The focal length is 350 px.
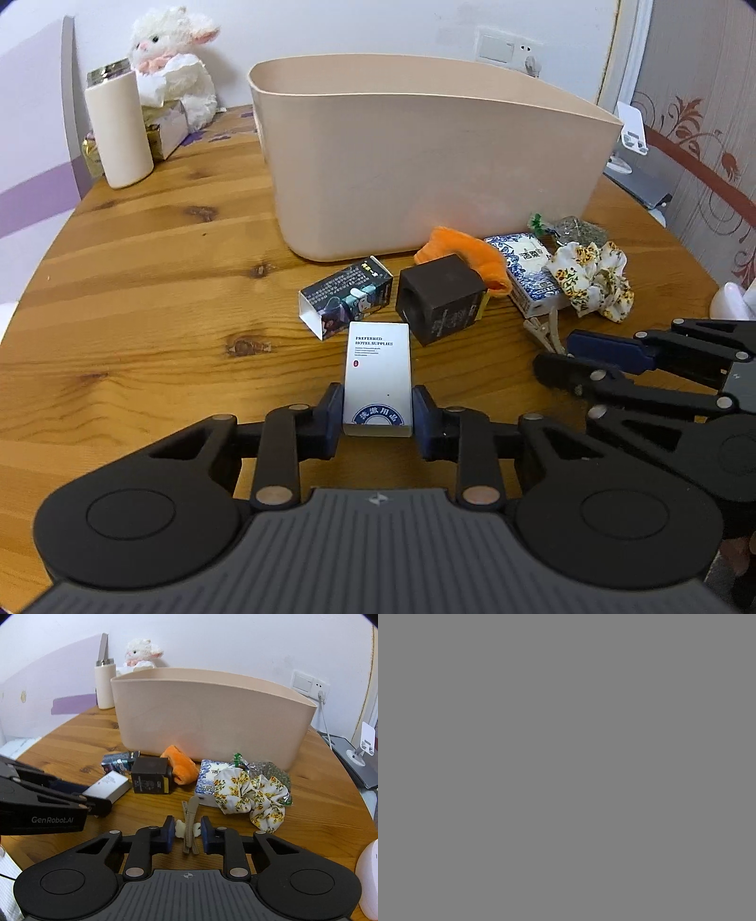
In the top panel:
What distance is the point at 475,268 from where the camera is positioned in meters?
0.206

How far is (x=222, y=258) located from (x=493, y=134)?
0.203 m

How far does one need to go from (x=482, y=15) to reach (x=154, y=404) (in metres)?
0.807

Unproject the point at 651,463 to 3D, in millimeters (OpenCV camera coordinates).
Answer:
(88, 50, 79)

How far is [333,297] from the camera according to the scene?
0.614 feet

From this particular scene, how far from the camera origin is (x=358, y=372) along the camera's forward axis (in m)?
0.159

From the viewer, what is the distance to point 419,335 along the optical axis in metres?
0.198

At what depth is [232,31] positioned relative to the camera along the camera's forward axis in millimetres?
435

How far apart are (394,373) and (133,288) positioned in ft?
0.665

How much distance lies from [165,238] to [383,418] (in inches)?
9.46

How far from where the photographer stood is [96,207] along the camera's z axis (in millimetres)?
298

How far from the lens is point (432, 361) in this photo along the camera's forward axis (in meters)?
0.193

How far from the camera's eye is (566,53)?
0.583m

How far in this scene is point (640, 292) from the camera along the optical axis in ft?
0.822

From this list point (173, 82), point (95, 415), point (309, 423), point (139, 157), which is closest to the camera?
point (309, 423)

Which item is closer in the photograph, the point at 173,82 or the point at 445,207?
the point at 445,207

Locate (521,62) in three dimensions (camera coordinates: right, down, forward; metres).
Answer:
(0.316, -0.547, 0.593)

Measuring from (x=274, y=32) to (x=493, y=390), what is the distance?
65.4 cm

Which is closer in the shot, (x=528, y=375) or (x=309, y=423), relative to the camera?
(x=309, y=423)

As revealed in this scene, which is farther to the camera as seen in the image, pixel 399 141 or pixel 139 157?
pixel 139 157

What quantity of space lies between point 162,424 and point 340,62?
1.132 ft

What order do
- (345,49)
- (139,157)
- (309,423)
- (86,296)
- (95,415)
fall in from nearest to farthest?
(309,423)
(95,415)
(86,296)
(139,157)
(345,49)

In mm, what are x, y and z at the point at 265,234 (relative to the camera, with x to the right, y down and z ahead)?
(-90, -59, 263)
